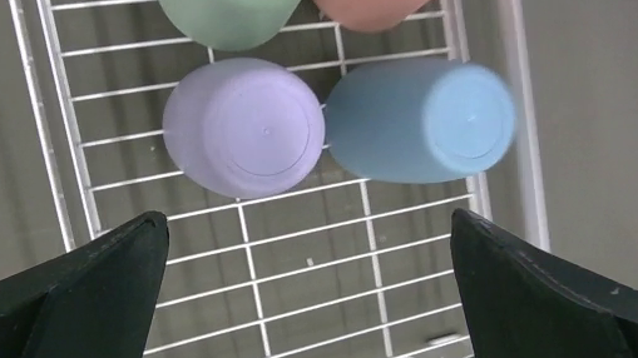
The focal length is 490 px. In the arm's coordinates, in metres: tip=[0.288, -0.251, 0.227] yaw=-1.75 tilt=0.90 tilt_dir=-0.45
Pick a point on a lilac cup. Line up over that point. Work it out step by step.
Lilac cup: pixel (245, 127)
Where the gripper would land: (265, 204)
Error right in the picture: about -0.010 m
Error up in the picture: about 0.032 m
Picture right, in the arm's axes = (cos(yaw), sin(yaw)) = (cos(-1.75), sin(-1.75)) = (-0.178, -0.984)
Picture up, in the arm's axes = (-sin(yaw), cos(yaw)) = (0.984, -0.178)
Move = error right * picture right + error up * picture up = -0.010 * (-0.178, -0.984) + 0.032 * (0.984, -0.178) = (0.033, 0.004) m
Target = tip + move = (0.288, -0.251) + (0.033, 0.004) = (0.321, -0.247) m
Distance to move = sqrt(0.033^2 + 0.004^2) = 0.033 m
Already lined up (within 0.02 m)? 0.033 >= 0.02, so no
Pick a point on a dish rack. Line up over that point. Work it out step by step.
Dish rack: pixel (273, 297)
Where the gripper would land: (265, 204)
Error right in the picture: about 0.040 m
Error up in the picture: about -0.086 m
Picture right, in the arm's axes = (cos(yaw), sin(yaw)) = (cos(-1.75), sin(-1.75)) = (-0.178, -0.984)
Picture up, in the arm's axes = (-sin(yaw), cos(yaw)) = (0.984, -0.178)
Move = error right * picture right + error up * picture up = 0.040 * (-0.178, -0.984) + (-0.086) * (0.984, -0.178) = (-0.092, -0.024) m
Target = tip + move = (0.288, -0.251) + (-0.092, -0.024) = (0.196, -0.275) m
Distance to move = sqrt((-0.092)^2 + (-0.024)^2) = 0.095 m
Already lined up (within 0.02 m)? 0.095 >= 0.02, so no
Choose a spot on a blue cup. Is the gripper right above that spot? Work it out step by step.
Blue cup: pixel (423, 122)
Where the gripper would land: (265, 204)
Error right in the picture: about 0.074 m
Error up in the picture: about 0.036 m
Picture right, in the arm's axes = (cos(yaw), sin(yaw)) = (cos(-1.75), sin(-1.75)) = (-0.178, -0.984)
Picture up, in the arm's axes = (-sin(yaw), cos(yaw)) = (0.984, -0.178)
Move = error right * picture right + error up * picture up = 0.074 * (-0.178, -0.984) + 0.036 * (0.984, -0.178) = (0.022, -0.079) m
Target = tip + move = (0.288, -0.251) + (0.022, -0.079) = (0.310, -0.330) m
Distance to move = sqrt(0.022^2 + (-0.079)^2) = 0.082 m
Lined up (within 0.02 m)? 0.082 >= 0.02, so no
